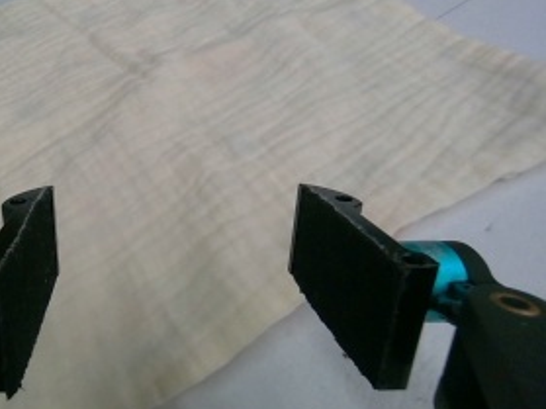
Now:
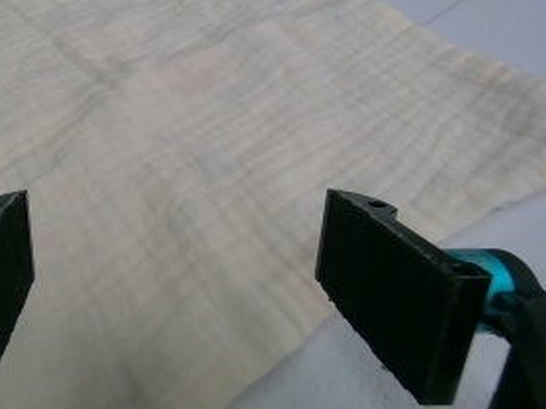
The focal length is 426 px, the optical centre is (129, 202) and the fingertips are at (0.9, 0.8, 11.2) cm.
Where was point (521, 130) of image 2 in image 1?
[525, 110]
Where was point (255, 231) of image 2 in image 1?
[277, 199]
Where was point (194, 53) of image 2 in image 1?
[219, 47]
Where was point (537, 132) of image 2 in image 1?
[539, 112]
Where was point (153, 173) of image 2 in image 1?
[184, 149]
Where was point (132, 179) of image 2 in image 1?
[164, 154]
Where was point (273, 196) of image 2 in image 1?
[293, 169]
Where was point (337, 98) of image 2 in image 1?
[353, 85]
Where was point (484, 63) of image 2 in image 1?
[492, 52]
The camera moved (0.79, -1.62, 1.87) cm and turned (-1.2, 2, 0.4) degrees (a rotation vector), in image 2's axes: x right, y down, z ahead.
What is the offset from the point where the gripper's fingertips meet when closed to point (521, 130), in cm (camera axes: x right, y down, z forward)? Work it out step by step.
Same point in image 1: (525, 110)
Lens distortion: small
Without the rotation = (525, 110) rotated by (1.2, -2, -0.4) degrees = (499, 101)
Disparity in y = 101 - 130 = -29 px
Pixels from centre = 101 - 202 = -101 px
Depth = (focal length * move down - pixels from centre * move ahead) / disparity = (426 * (-1.62) - (-101) * 1.87) / (-29) = (-690.12 - (-188.87)) / (-29) = -501.25 / (-29) = 17.3 cm
Right of the camera: about 16.1 cm
Down from the camera: about -3.0 cm
Offset = (right, down, depth) - fingertips = (16.1, -3.0, 17.3) - (0.9, 0.8, 11.2) = (15.2, -3.8, 6.1) cm
Between the fingers? no
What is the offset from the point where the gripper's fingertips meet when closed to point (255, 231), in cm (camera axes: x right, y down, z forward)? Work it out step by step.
Same point in image 1: (277, 199)
Lens distortion: small
Without the rotation = (277, 199) rotated by (1.2, -2, -0.4) degrees = (261, 189)
Disparity in y = 189 - 231 = -42 px
Pixels from centre = 189 - 202 = -13 px
Depth = (focal length * move down - pixels from centre * move ahead) / disparity = (426 * (-1.62) - (-13) * 1.87) / (-42) = (-690.12 - (-24.31)) / (-42) = -665.81 / (-42) = 15.9 cm
Right of the camera = (x - centre x) * depth / focal length = (255 - 129) * 15.9 / 426 = 4.7 cm
Down from the camera = (y - centre y) * depth / focal length = (231 - 202) * 15.9 / 426 = 1.1 cm
Offset = (right, down, depth) - fingertips = (4.7, 1.1, 15.9) - (0.9, 0.8, 11.2) = (3.8, 0.3, 4.7) cm
Between the fingers? no
